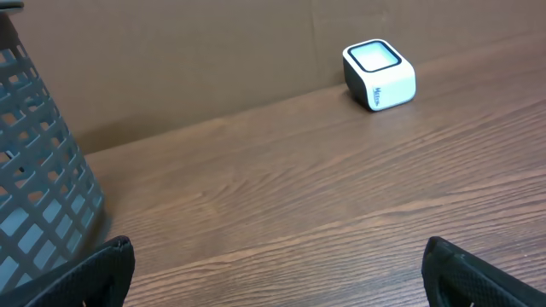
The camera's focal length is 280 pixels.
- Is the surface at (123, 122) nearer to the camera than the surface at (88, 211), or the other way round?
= surface at (88, 211)
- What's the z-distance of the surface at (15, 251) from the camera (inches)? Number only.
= 9.1
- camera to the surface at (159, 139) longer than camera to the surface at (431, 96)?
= Yes
